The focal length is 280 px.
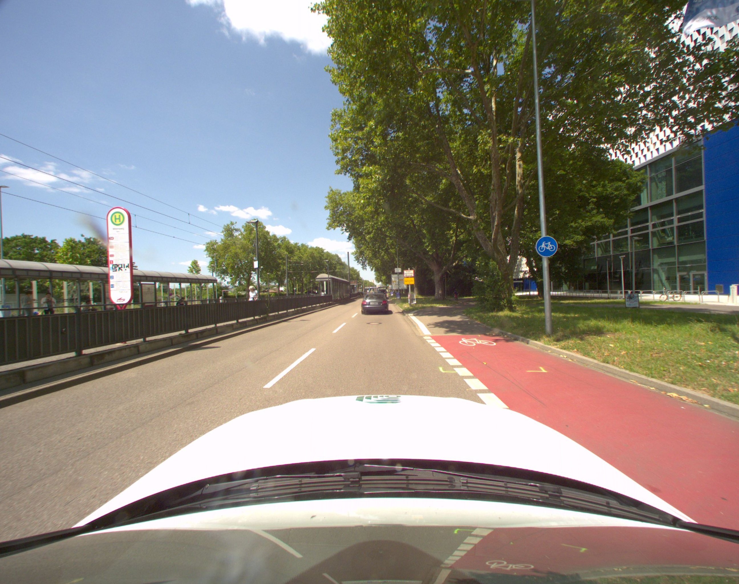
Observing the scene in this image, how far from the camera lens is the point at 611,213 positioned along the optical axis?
2656 centimetres

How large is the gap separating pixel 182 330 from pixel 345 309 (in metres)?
16.5

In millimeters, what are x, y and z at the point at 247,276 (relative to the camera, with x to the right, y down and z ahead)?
(-26455, -2904, 57348)

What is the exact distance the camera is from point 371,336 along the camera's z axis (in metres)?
9.44

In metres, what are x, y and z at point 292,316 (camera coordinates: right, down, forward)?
(-4.78, 1.50, 16.11)

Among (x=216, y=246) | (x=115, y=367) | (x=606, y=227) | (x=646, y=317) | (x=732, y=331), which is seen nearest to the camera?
(x=115, y=367)

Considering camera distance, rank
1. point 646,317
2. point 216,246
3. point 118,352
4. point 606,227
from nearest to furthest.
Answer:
1. point 118,352
2. point 646,317
3. point 606,227
4. point 216,246

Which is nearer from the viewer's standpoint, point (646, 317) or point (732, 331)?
point (732, 331)

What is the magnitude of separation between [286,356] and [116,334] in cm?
364

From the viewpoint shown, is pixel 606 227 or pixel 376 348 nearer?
pixel 376 348

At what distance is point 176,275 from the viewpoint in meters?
22.8

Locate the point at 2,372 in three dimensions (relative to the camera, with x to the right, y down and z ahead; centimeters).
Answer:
(-562, 123, 417)

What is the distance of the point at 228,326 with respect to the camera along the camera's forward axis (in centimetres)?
1007

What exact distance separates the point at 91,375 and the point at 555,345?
31.6 feet

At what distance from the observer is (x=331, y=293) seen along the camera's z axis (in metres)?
31.4

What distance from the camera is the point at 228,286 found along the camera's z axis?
63.8 m

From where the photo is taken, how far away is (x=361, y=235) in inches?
1559

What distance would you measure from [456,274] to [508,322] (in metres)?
55.7

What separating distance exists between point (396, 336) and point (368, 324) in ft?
10.3

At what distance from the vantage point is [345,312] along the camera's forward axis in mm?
20372

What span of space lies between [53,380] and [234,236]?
63406 mm

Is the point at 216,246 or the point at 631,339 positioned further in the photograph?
the point at 216,246

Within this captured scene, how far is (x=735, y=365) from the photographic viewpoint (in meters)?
4.27
